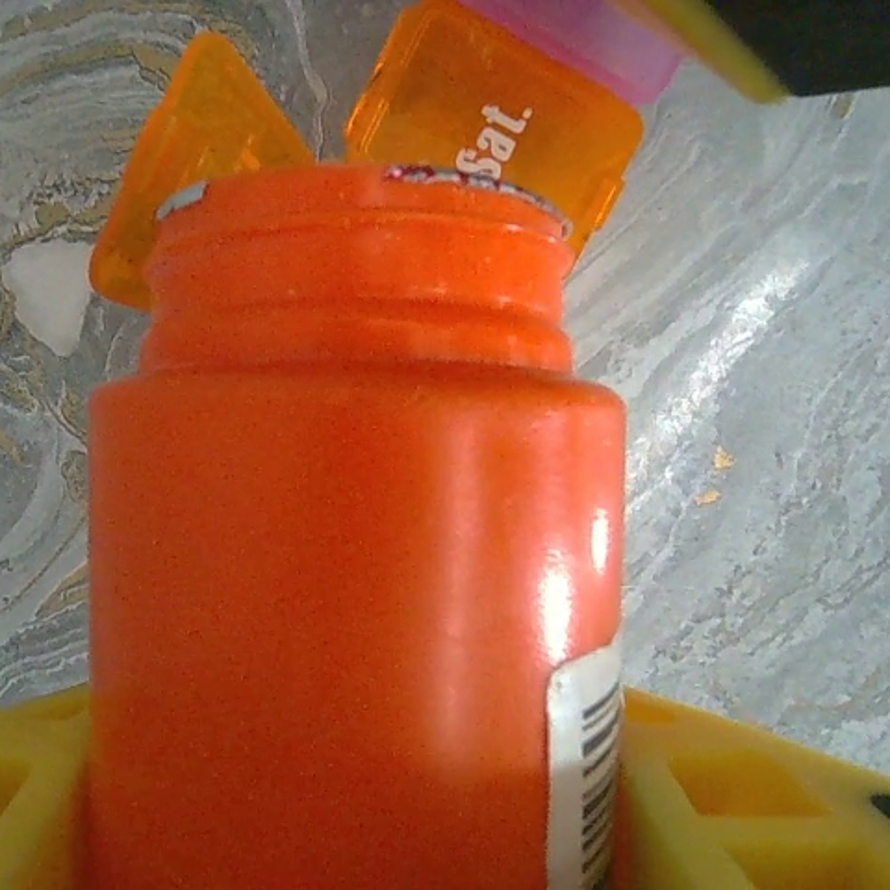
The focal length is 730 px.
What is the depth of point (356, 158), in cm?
10.6
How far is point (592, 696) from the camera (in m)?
0.06
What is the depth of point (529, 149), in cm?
10.6
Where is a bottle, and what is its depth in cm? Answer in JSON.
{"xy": [356, 464], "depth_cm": 5.1}
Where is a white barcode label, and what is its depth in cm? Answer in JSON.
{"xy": [586, 685], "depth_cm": 5.8}
